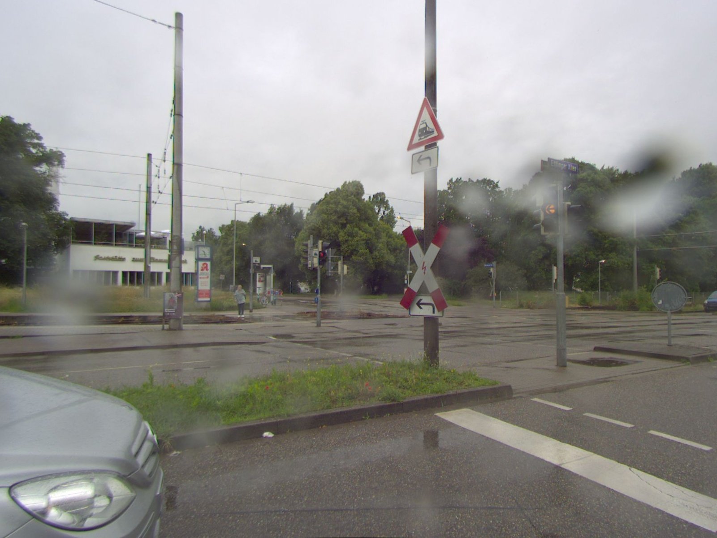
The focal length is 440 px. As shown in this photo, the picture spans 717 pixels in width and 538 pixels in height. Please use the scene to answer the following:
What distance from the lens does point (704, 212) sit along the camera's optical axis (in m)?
61.5

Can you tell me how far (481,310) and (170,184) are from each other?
1260 centimetres

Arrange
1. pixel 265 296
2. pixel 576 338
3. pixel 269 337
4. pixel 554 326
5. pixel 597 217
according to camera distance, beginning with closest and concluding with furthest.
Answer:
1. pixel 554 326
2. pixel 576 338
3. pixel 269 337
4. pixel 265 296
5. pixel 597 217

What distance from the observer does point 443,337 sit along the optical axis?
21.5ft

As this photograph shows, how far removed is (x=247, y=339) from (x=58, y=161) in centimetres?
5167

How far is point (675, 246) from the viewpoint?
57.7 meters

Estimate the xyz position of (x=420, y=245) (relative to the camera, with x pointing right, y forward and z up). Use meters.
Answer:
(0.95, 6.80, 0.35)

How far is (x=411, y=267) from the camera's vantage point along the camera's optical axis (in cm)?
682

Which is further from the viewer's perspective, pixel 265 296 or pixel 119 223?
pixel 119 223

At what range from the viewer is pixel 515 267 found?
172 feet

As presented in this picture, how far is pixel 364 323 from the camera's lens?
263 inches

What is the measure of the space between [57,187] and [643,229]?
8062 cm

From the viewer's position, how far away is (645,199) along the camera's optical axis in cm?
5610

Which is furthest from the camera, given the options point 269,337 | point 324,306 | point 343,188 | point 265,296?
point 343,188

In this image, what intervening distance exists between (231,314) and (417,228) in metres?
17.2

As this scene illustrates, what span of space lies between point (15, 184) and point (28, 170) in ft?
5.57

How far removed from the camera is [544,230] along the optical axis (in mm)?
8330

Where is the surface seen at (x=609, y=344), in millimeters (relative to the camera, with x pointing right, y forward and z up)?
(5605, 9829, -1613)

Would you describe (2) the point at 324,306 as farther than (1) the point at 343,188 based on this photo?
No

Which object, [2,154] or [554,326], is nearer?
[554,326]

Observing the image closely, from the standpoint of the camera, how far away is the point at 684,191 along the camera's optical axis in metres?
71.4

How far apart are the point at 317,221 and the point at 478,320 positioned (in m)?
54.7

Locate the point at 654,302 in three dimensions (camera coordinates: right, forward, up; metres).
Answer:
(6.86, 10.19, -0.75)
